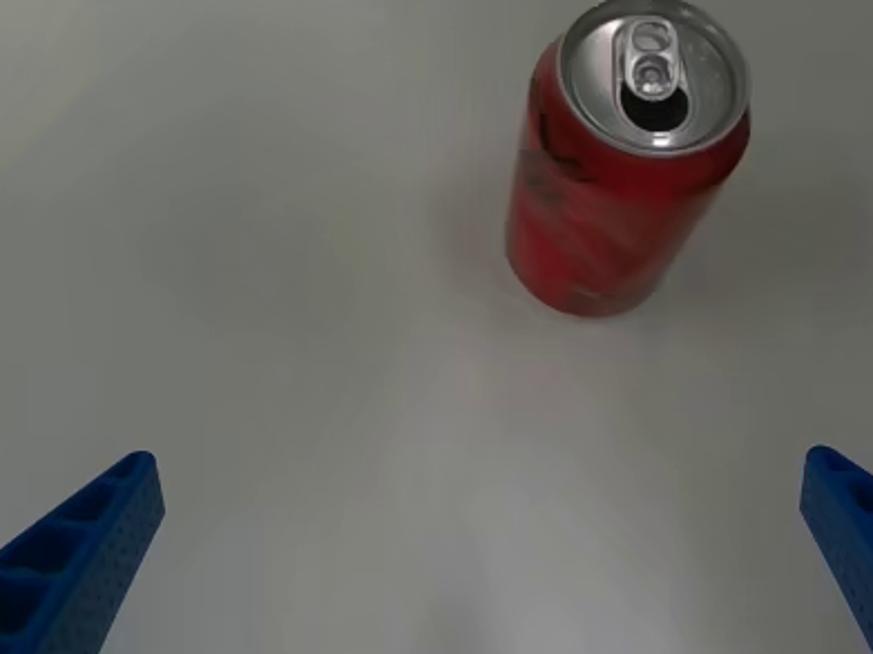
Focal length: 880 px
Along the viewing direction, how far away is the can @ (624,135)? I need it in cm. Roughly is fine. Write numbers in words.
Answer:
twenty-four centimetres
Ignore everything else; how wide is the can @ (624,135)? I need it in cm. Roughly is fine. Write numbers in words.
Answer:
six centimetres
